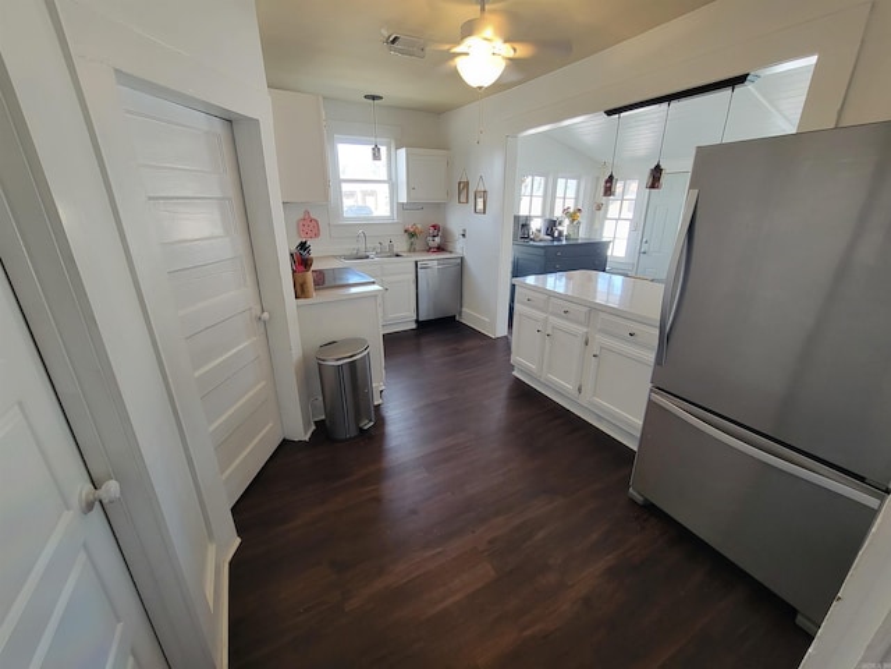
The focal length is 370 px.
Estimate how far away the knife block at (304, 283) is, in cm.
249.6
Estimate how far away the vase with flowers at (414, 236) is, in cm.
497.1
